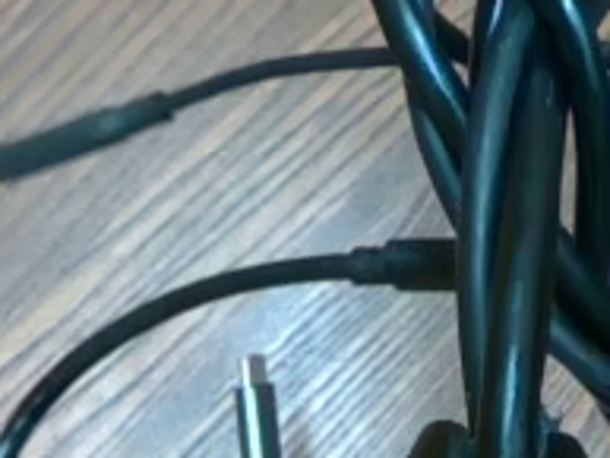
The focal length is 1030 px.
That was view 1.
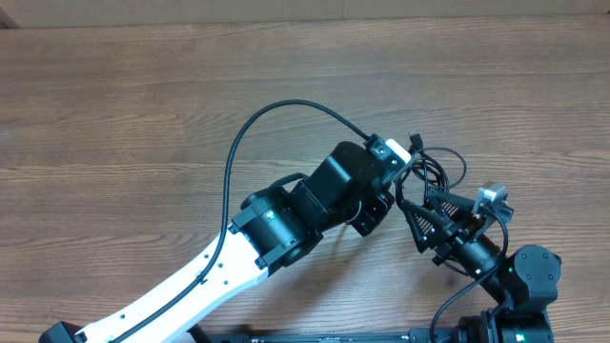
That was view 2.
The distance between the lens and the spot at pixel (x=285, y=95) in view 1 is 38 centimeters.
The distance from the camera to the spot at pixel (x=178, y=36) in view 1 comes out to 40 centimeters.
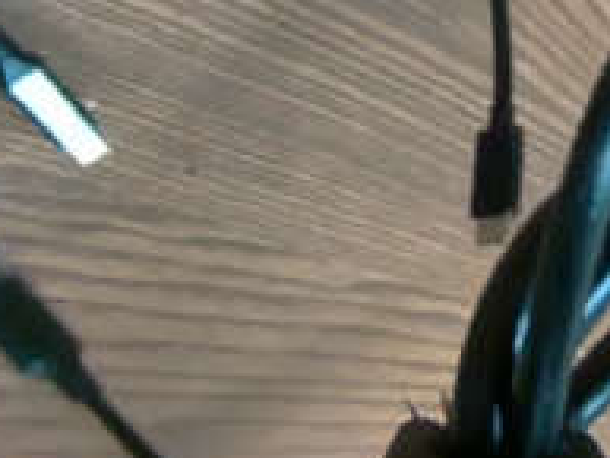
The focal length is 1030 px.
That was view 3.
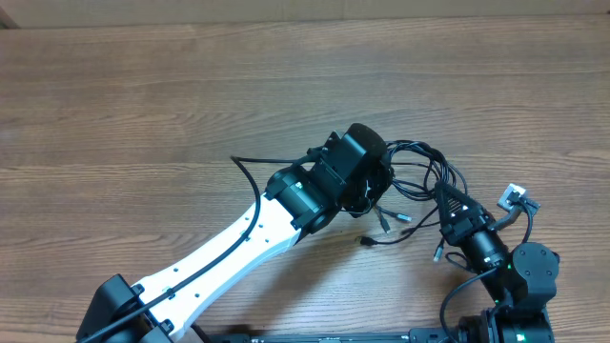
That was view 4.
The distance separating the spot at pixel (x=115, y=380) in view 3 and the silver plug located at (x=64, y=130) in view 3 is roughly 10 centimeters.
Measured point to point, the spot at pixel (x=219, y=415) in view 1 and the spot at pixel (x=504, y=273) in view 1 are 27 centimeters apart.
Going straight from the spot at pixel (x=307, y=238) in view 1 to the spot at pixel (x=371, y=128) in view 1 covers 5 centimeters.
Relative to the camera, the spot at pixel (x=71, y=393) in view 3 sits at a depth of 33 centimeters.
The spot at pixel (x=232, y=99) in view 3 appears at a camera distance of 31 centimeters.
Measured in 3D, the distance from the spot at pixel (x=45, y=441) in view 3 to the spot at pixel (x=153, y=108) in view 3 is 11 centimeters.
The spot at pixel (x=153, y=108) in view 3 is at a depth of 29 centimeters.
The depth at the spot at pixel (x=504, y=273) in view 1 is 9 centimeters.
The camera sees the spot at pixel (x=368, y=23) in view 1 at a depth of 39 centimeters.
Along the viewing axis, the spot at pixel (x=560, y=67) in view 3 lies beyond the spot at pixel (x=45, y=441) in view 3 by 5 centimeters.
